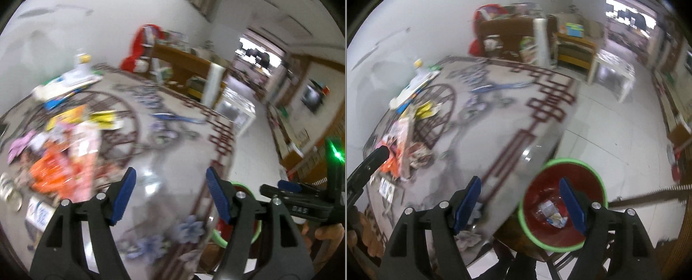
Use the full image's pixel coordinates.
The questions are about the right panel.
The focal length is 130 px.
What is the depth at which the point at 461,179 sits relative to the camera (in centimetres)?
26.4

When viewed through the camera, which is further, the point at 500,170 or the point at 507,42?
the point at 507,42

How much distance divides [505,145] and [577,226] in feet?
0.789

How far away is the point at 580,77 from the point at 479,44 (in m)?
1.563

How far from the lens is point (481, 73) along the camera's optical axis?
0.461m

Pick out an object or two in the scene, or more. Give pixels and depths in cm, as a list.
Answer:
- white low table [615,61]: 107.7 cm

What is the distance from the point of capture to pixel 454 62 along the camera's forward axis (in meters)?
0.581

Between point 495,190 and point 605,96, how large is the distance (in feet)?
5.775

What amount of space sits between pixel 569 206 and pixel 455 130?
0.336 meters

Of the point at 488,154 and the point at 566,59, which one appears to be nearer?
the point at 488,154

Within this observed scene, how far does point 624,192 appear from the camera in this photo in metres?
0.838

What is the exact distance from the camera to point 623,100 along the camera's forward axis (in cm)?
132.5

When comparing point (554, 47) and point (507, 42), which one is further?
point (554, 47)

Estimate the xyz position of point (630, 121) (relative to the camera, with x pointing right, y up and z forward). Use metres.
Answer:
(1.346, 0.293, 1.165)

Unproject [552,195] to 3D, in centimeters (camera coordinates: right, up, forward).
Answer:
(12.3, -18.8, 46.2)

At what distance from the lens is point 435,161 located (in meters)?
0.291

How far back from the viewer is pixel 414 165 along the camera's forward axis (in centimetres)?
25.7

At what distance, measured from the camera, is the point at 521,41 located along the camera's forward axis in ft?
1.423
